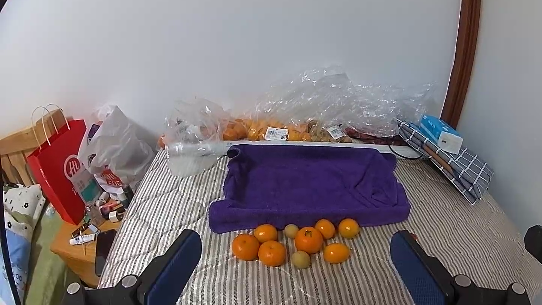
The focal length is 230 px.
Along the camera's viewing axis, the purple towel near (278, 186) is 461 millimeters out.
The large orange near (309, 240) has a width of 41 millimeters.
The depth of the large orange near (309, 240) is 327 millimeters.
